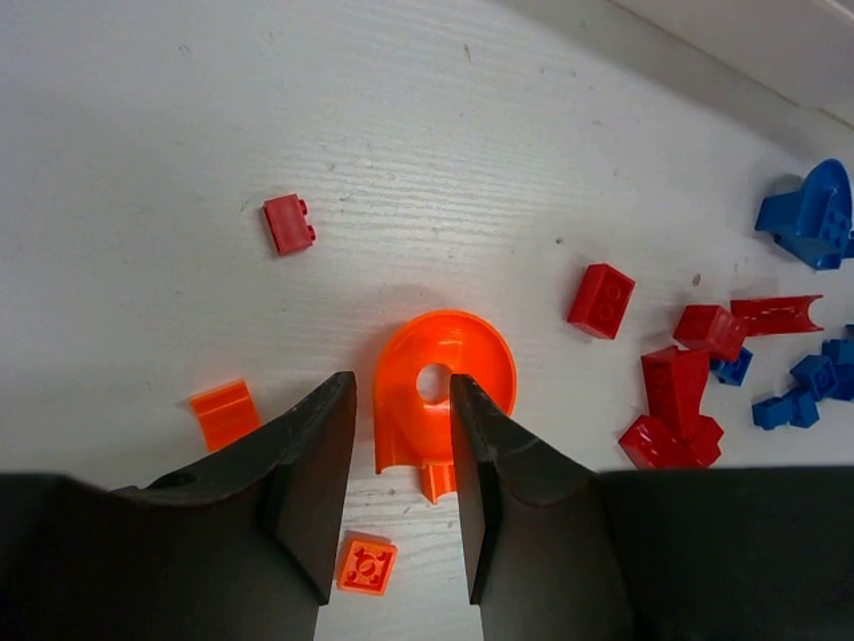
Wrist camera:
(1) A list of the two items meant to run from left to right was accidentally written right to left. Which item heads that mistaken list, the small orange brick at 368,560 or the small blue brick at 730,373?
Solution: the small blue brick
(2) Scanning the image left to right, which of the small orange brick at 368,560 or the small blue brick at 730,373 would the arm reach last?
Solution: the small blue brick
